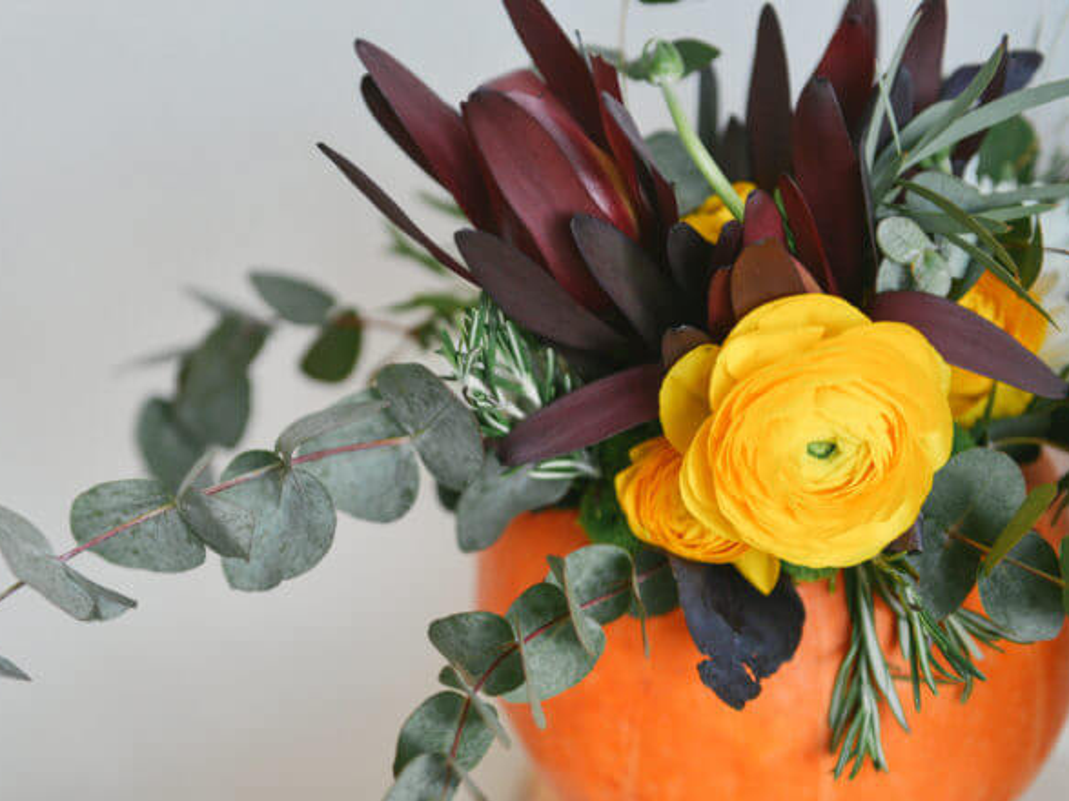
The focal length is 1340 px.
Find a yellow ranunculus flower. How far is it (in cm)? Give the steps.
Pixel: (818, 430)
Opposite edges: (749, 543), (887, 324)
Size in the image = sqrt((887 - 749)^2 + (543 - 324)^2) = 259 px
Real size ≈ 6.0 cm
Depth = focal length * real size / size in the image = 1340 * 6.0 / 259 = 31.0 cm
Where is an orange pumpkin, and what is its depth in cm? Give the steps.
Pixel: (780, 740)
Opposite edges: (507, 707), (1031, 772)
Size in the image = sqrt((1031 - 507)^2 + (772 - 707)^2) = 528 px
Real size ≈ 15.8 cm
Depth = focal length * real size / size in the image = 1340 * 15.8 / 528 = 40.1 cm
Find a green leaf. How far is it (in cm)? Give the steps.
Pixel: (967, 516)
Opposite edges: (927, 610), (993, 452)
Size in the image = sqrt((993 - 927)^2 + (610 - 452)^2) = 171 px
Real size ≈ 4.4 cm
Depth = focal length * real size / size in the image = 1340 * 4.4 / 171 = 34.5 cm
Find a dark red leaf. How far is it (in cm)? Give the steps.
Pixel: (831, 182)
Opposite edges: (811, 81), (855, 299)
Size in the image = sqrt((855 - 811)^2 + (299 - 81)^2) = 222 px
Real size ≈ 5.6 cm
Depth = focal length * real size / size in the image = 1340 * 5.6 / 222 = 33.8 cm
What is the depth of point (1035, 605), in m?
0.350
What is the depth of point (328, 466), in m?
0.349
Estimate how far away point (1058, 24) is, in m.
0.520
